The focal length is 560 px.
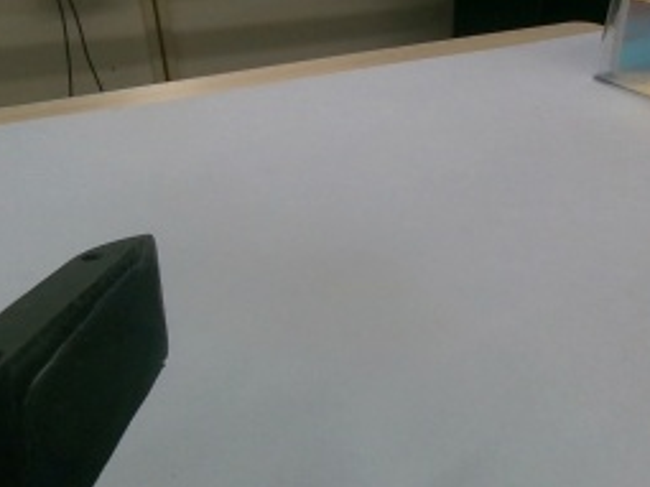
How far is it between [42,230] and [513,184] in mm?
247

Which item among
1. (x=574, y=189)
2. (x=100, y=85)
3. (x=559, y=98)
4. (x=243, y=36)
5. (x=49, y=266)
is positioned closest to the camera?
(x=49, y=266)

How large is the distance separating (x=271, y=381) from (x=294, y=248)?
78 mm

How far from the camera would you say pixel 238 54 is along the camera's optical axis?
157.6cm

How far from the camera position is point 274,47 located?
161.8 centimetres

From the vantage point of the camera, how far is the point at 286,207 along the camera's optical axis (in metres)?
0.290

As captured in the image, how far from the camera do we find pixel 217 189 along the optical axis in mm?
305

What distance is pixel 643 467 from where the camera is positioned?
168 mm

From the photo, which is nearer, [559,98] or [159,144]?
[159,144]

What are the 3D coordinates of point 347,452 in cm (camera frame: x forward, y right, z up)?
(17.6, 0.8, -6.5)

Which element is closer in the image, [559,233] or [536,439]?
[536,439]

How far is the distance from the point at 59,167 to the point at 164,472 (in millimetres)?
216

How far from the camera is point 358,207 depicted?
29.0 centimetres

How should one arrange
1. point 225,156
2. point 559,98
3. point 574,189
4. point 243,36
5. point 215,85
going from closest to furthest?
point 574,189
point 225,156
point 559,98
point 215,85
point 243,36

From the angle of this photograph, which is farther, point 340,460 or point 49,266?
point 49,266

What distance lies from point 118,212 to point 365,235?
126 millimetres

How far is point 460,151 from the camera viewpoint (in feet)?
1.122

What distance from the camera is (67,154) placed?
0.338 m

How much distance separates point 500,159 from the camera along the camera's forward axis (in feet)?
1.093

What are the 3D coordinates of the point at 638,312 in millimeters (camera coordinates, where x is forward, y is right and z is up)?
(223, 131, -29)

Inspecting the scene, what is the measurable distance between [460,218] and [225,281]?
122 millimetres

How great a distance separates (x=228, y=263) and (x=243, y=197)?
0.057m

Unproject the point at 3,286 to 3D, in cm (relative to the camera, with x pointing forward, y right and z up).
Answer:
(24.2, -13.4, -1.8)
